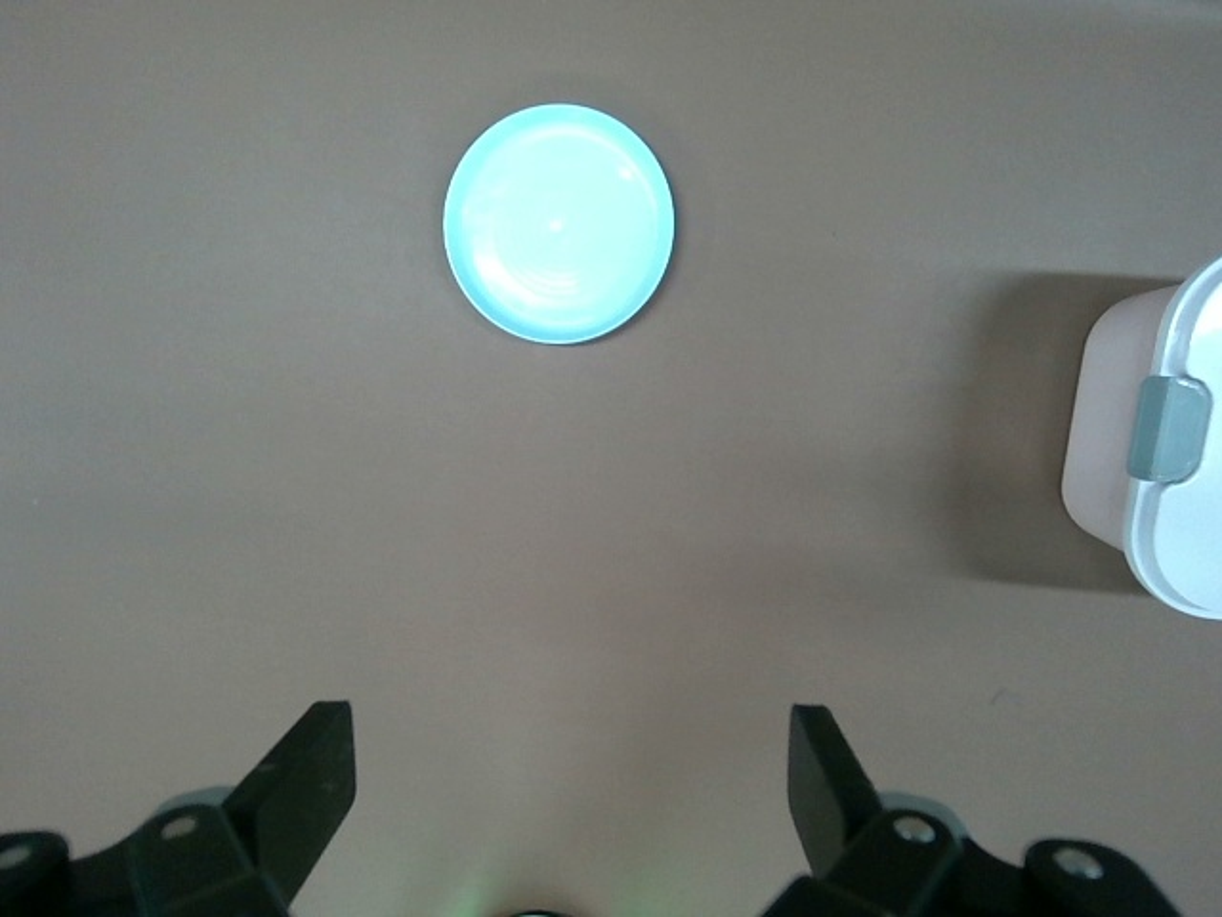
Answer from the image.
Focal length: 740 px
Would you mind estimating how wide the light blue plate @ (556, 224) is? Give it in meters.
About 0.185m, judging by the image.
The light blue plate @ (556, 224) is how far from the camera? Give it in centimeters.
Close to 59.7cm.
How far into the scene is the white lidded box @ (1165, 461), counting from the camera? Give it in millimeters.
Close to 453mm.
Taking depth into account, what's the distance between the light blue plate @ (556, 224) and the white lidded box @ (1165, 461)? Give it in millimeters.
I get 456mm.
